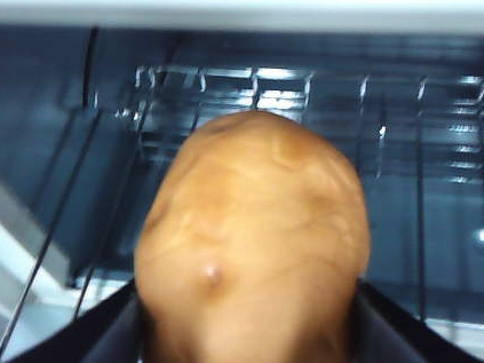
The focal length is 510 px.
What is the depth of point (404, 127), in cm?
27.0
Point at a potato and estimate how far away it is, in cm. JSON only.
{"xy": [254, 268], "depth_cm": 10.4}
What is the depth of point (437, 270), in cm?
23.2
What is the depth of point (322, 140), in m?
0.129
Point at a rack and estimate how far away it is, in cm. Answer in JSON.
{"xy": [475, 160], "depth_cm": 26.0}
